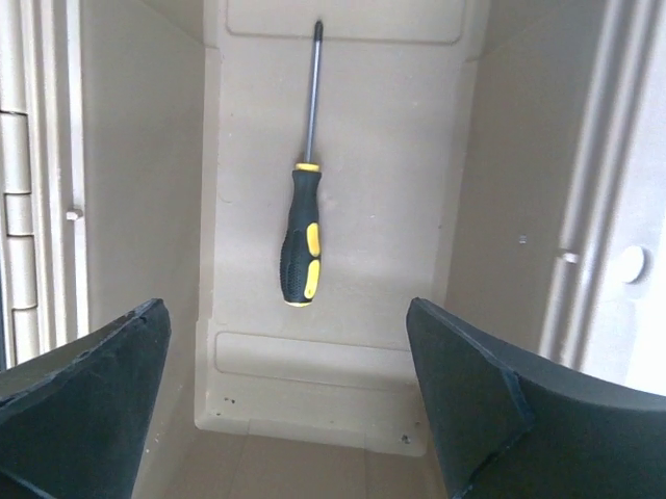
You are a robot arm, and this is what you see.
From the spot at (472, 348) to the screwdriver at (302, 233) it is 22.6cm.
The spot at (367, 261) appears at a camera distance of 34.6cm.
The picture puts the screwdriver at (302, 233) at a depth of 31.7cm.
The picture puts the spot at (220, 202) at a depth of 33.8cm.
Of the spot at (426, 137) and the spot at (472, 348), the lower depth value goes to the spot at (472, 348).
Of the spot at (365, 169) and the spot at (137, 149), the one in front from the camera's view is the spot at (137, 149).
